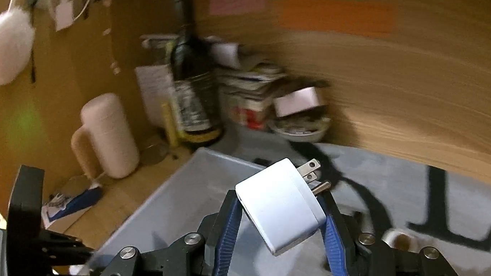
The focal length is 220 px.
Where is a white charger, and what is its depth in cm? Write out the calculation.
Pixel: (278, 200)
Edge pixels: (270, 166), (309, 236)
Size in pixels = sqrt((309 - 270)**2 + (236 - 166)**2) = 80 px
Physical size ~ 3.9 cm
Depth = focal length * physical size / size in pixels = 220 * 3.9 / 80 = 10.7 cm
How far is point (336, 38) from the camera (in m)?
0.35
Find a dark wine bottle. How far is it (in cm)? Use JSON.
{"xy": [196, 100], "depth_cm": 31.6}
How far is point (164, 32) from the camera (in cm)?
41.3
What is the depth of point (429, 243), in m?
0.22
